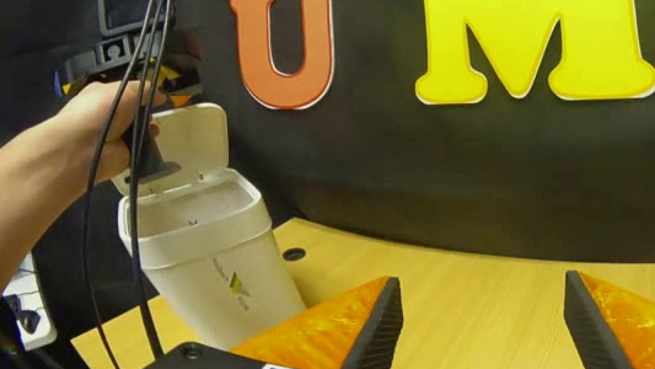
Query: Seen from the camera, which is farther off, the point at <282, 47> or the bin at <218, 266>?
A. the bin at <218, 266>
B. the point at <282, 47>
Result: B. the point at <282, 47>
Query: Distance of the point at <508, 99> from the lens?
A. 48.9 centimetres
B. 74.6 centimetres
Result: A. 48.9 centimetres
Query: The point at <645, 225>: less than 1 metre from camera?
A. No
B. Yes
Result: B. Yes
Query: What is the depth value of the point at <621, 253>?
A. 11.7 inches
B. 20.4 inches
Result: B. 20.4 inches
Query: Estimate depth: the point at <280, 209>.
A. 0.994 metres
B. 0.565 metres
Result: A. 0.994 metres
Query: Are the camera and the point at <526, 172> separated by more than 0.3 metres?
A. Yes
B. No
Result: A. Yes
